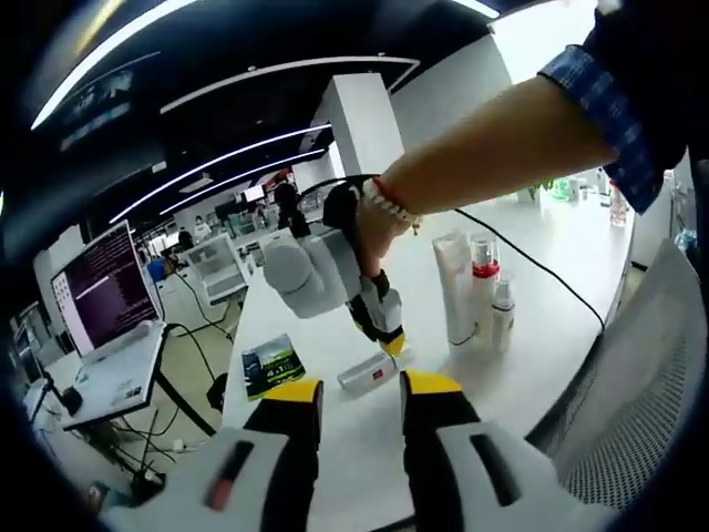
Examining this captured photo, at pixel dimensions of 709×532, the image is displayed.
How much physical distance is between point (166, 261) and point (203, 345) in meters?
1.109

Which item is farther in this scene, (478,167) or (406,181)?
(406,181)

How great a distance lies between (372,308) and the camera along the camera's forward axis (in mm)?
236

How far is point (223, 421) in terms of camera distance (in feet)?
0.905

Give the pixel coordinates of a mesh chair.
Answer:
(632, 420)

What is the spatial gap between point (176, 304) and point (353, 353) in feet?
9.007

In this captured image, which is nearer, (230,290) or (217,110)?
(230,290)

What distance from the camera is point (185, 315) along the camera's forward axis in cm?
217.6

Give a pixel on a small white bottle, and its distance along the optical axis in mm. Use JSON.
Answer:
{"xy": [504, 310], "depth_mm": 251}

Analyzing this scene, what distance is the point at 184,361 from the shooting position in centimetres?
174.4

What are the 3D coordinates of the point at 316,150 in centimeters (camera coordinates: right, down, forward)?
(-108.2, -297.1, 540.2)

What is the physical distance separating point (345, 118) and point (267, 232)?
1795mm

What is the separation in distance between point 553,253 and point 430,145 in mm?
562

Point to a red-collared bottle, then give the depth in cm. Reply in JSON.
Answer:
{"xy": [482, 287], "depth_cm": 27.4}

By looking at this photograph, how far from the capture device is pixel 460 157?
149 mm

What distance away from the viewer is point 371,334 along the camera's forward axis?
30.7 cm

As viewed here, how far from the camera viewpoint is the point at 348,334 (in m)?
0.444

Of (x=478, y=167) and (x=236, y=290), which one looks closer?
(x=478, y=167)

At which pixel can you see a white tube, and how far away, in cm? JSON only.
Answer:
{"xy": [454, 287], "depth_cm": 25.9}

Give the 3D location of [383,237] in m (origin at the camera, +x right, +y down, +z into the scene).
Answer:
(0.023, -0.026, 0.211)

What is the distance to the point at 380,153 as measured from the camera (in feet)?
9.370
